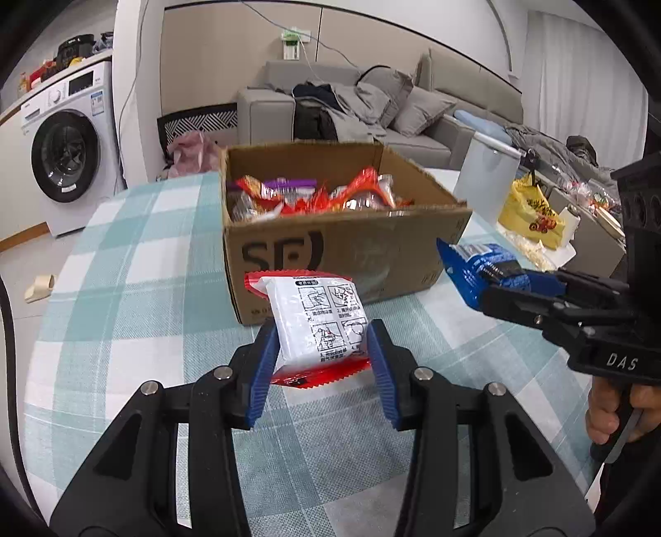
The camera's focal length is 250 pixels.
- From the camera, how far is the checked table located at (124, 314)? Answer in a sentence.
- The camera sees the checked table located at (124, 314) at a depth of 8.9 inches.
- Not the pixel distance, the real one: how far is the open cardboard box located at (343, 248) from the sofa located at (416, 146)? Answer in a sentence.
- Measured point to point, the open cardboard box located at (343, 248) and the sofa located at (416, 146) are 64.6 inches apart.
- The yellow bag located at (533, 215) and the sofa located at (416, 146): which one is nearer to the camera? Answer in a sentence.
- In this photo, of the yellow bag located at (533, 215) and the sofa located at (416, 146), the one closer to the camera is the yellow bag.
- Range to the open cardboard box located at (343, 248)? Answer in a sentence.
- Looking through the camera, the open cardboard box located at (343, 248) is about 8.1 inches away.
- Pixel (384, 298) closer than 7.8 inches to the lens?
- no
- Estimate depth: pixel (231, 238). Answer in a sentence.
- The camera is separated from pixel (231, 238) by 6.6 inches.
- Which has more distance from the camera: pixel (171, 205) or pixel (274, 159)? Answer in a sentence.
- Between pixel (171, 205) and pixel (274, 159), the one that lies farther from the camera is pixel (171, 205).
